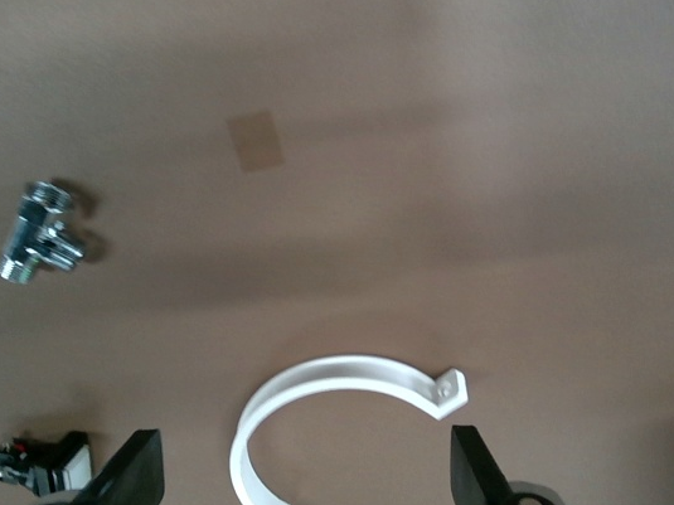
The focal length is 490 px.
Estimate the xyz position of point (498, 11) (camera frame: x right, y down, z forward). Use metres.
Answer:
(0.077, -0.116, 0.232)

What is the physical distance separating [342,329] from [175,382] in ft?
0.386

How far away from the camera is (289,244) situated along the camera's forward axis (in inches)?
11.11

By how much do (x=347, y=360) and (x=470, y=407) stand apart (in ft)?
0.310

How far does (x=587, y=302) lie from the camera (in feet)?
0.979

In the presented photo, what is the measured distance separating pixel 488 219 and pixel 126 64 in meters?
0.207

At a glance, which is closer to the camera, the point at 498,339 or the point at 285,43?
the point at 285,43

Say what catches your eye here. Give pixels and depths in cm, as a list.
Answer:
- white curved clamp (338, 378): 29.7 cm
- metal fitting (42, 233): 26.4 cm

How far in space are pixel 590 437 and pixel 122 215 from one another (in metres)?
0.344

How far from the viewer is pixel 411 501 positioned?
0.370m

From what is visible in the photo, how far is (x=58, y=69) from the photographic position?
0.243 m

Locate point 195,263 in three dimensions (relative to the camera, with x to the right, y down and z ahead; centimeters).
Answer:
(-8.3, 0.7, 28.7)

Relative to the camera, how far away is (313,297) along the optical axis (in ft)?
0.975

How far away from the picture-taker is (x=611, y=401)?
33.0cm

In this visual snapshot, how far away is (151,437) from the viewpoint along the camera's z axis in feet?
0.474

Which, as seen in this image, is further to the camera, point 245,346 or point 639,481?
point 639,481

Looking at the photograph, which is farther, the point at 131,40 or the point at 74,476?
the point at 74,476

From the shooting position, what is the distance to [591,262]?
28.7cm
